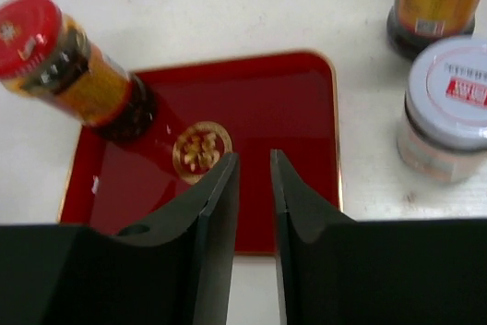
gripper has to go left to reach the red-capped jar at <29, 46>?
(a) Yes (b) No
a

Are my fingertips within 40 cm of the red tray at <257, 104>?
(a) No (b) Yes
b

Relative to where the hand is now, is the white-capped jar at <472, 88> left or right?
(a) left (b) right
b

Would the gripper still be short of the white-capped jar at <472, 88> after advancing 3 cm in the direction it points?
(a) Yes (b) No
a

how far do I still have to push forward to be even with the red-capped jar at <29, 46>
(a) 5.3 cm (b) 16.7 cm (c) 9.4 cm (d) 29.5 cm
c

